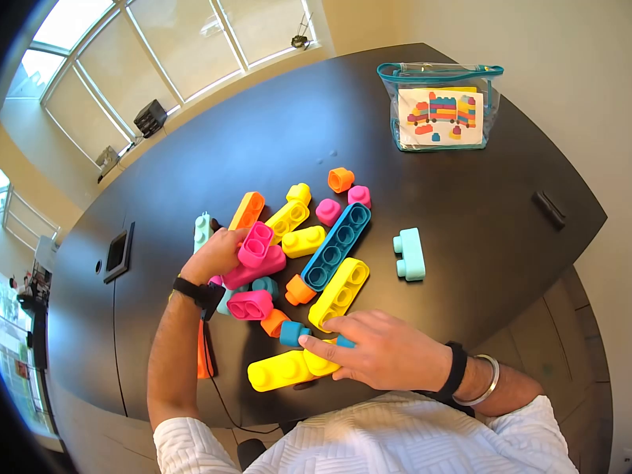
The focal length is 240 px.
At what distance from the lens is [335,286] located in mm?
398

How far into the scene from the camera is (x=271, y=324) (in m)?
0.405

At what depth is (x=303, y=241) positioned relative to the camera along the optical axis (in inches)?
18.32

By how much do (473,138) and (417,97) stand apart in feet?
0.565

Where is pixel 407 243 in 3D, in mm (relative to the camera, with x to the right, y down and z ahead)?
(156, 11, 396)

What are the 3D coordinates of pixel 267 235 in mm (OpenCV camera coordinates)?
(-91, -3, 453)

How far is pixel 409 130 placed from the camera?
1.652ft

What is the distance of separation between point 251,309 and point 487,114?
0.683 m

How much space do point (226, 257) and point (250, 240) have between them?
2.10 inches

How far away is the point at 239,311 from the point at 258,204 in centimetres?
26.0

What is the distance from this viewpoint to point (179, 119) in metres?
1.910

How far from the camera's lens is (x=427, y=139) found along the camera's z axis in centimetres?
50.2

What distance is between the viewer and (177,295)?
1.043 ft

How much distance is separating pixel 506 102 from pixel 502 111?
0.073 meters

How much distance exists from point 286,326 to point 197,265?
176 mm

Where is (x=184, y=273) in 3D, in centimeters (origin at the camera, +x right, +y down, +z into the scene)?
(-20.8, 5.7, 34.0)

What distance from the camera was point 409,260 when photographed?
38.4cm

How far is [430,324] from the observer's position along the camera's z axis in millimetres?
569
